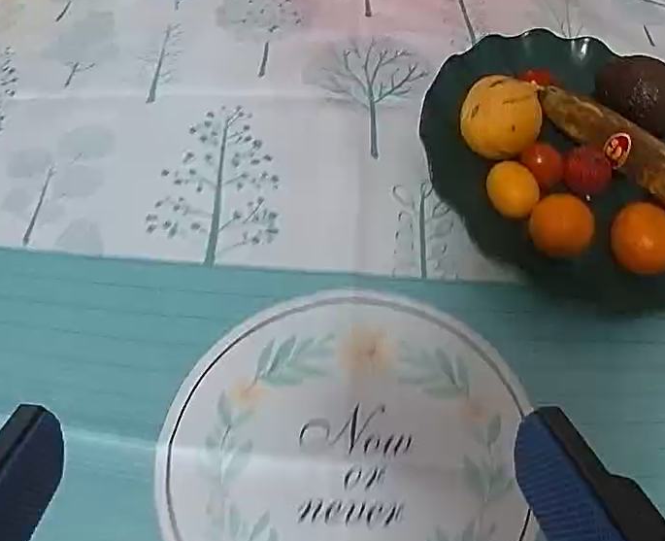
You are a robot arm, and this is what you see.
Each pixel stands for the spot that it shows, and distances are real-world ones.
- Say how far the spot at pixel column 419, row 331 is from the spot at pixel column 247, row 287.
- 10.4 centimetres.
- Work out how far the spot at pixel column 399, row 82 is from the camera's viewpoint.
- 43.1 centimetres.
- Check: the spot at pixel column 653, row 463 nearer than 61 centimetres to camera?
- Yes.
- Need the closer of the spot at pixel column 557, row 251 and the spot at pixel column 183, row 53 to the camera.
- The spot at pixel column 557, row 251.
